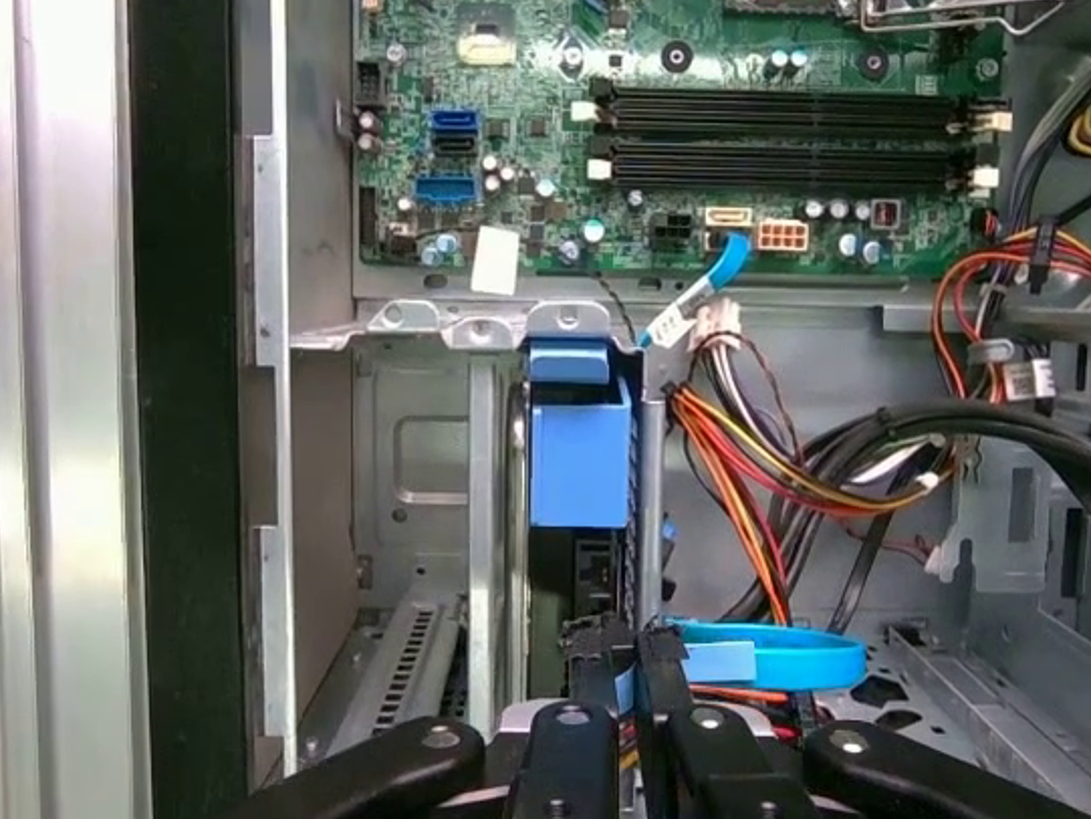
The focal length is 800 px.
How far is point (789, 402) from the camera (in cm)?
32.4
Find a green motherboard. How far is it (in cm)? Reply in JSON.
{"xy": [622, 67], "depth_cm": 30.1}
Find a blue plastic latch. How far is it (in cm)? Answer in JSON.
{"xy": [557, 360], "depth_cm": 16.3}
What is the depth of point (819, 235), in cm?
30.6
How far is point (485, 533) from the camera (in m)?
0.175
